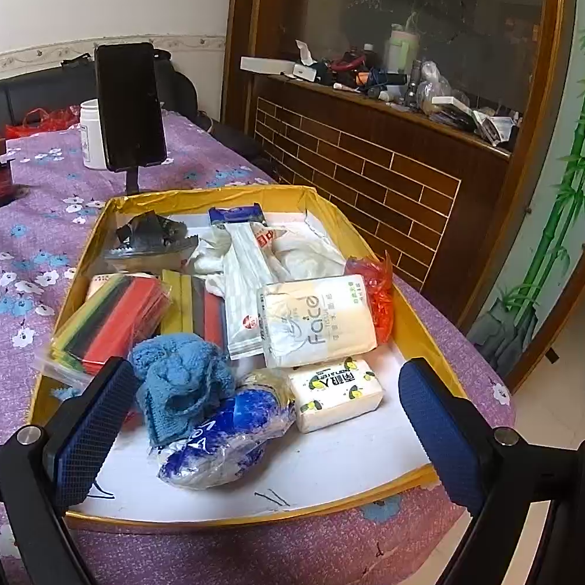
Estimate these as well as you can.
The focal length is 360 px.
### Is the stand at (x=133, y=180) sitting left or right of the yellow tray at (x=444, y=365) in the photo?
Left.

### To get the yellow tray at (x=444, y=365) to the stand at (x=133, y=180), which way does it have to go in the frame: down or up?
Up.

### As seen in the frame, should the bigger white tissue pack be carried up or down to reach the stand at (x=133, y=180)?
Up.

